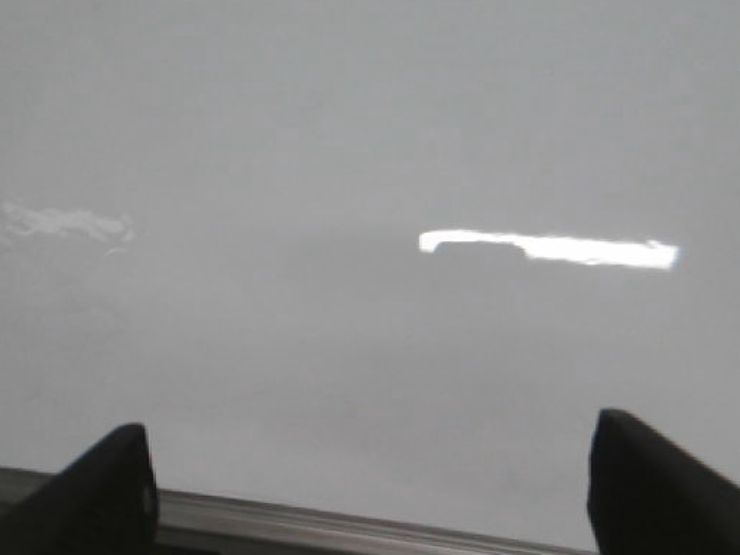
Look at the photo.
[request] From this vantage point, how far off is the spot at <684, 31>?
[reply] Close to 30.9 centimeters.
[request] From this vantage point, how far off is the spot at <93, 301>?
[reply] Close to 36.3 centimeters.
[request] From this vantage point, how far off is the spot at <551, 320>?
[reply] Close to 32.5 centimeters.
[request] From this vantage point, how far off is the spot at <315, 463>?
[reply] Close to 34.7 centimeters.
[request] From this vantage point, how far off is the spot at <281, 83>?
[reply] Close to 33.9 centimeters.
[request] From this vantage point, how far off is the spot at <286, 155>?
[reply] Close to 34.1 centimeters.
